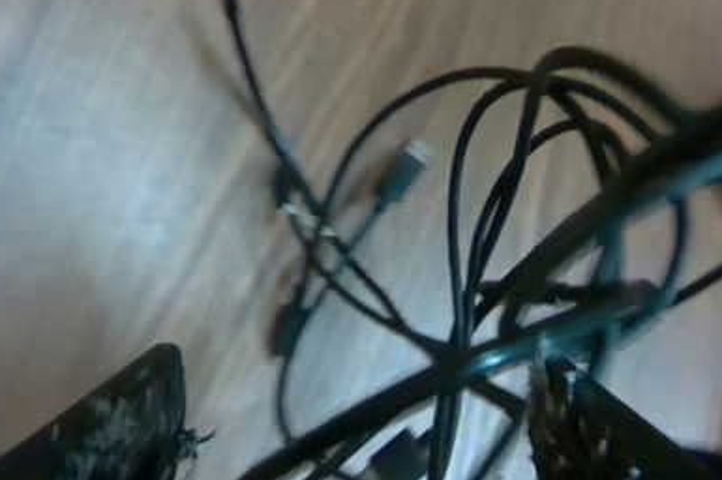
(1) Along the approach axis only, how far from the fingertips to the small rectangular black connector at pixel <413, 156>?
Solution: 216 mm
(2) How far to the side of the end effector does the small rectangular black connector at pixel <413, 156> lie?
Solution: right by 24 mm
